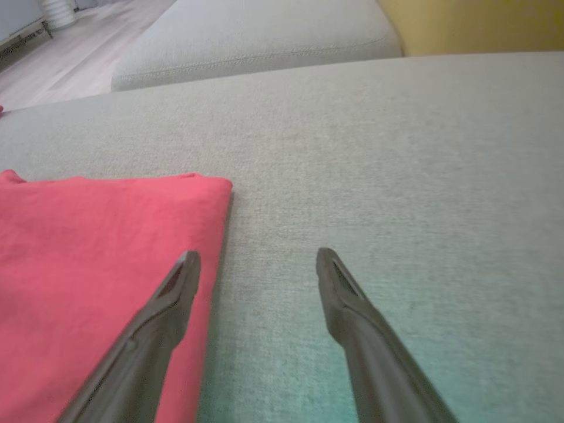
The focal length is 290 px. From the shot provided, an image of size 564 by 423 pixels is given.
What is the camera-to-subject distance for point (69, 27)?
8.651 ft

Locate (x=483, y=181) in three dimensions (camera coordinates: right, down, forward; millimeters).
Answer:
(120, -18, 184)

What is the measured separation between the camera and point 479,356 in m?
0.122

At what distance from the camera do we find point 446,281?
14.4cm

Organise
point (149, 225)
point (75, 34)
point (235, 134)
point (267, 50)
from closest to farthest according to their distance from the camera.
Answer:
point (149, 225) → point (235, 134) → point (267, 50) → point (75, 34)

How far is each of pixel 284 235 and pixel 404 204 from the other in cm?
7.2

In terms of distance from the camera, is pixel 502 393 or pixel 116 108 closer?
pixel 502 393

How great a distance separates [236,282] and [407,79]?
0.253m

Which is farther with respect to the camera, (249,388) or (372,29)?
(372,29)

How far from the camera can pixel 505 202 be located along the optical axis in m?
0.172

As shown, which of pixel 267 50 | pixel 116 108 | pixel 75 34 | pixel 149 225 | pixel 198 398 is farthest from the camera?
pixel 75 34

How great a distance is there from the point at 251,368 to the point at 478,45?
1.728 ft

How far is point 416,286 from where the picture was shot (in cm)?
14.3

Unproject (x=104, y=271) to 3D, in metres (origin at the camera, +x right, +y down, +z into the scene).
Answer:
(-0.081, 0.027, 0.123)

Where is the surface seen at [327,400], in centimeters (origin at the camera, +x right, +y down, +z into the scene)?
(1.9, 7.8, 11.6)

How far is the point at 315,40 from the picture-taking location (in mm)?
510

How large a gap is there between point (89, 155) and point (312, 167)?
20.0cm

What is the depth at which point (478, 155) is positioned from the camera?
20.1cm

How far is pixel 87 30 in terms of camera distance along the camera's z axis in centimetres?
242.6

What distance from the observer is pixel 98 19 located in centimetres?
266.5

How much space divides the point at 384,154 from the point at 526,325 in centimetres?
12.3

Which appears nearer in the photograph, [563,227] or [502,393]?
[502,393]

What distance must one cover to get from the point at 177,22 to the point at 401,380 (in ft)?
2.436
